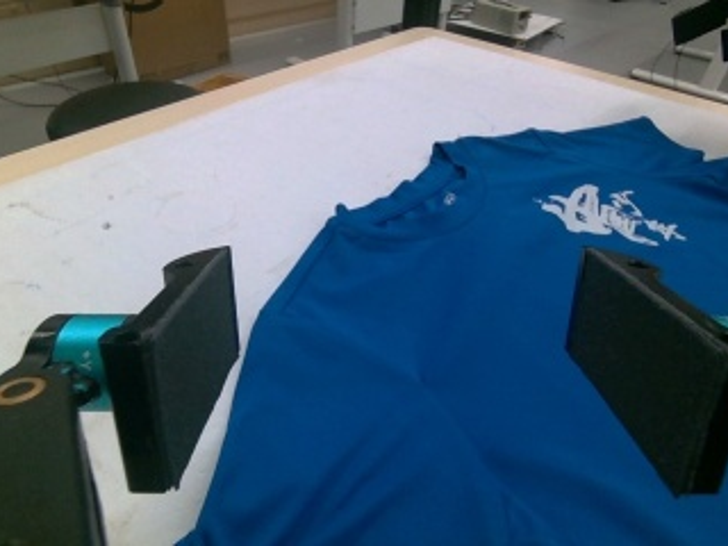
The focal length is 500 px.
Prompt: How far from the camera would you say the surface at (149, 424) is? No need to be exact.
Response: It's about 69 mm away.

Prompt: how far is the surface at (260, 128) from the surface at (312, 221) in real life
No need to be exact.
Response: Approximately 143 mm.

Prompt: Distance of the surface at (235, 208) from the lens? No need to be exact.
Response: Its depth is about 325 mm.

Prompt: I need to know: is the surface at (542, 324) nearer the camera than the surface at (312, 221) is? (yes/no)
Response: Yes

Prompt: Seen from the camera, which is farther off, the surface at (189, 342) or the surface at (260, 128)?
Response: That's the surface at (260, 128).

Prompt: Where along the depth axis is the surface at (574, 469), counting from the camera? No need to be exact.
Response: About 191 mm from the camera.

Prompt: The surface at (542, 324) from the surface at (574, 469), distance? No need to be exact.
Response: That's roughly 81 mm.

Prompt: Say how far the surface at (149, 424) is from the surface at (235, 208). No need to be exact.
Response: About 269 mm apart.

